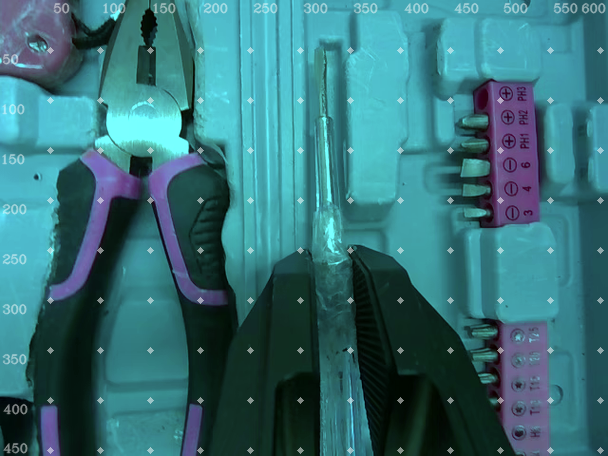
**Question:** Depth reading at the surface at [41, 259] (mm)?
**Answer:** 110

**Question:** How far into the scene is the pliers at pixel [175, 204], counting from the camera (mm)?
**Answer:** 106

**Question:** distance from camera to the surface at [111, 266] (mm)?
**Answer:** 112

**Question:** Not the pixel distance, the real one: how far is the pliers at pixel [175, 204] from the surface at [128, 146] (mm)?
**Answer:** 23

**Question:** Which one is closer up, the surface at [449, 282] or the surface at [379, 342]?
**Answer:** surface at [379, 342]

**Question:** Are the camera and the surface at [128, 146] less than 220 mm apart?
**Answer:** yes

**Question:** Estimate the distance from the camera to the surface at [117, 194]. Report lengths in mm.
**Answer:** 106

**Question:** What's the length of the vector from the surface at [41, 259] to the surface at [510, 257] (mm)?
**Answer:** 141

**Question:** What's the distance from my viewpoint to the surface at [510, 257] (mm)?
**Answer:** 115

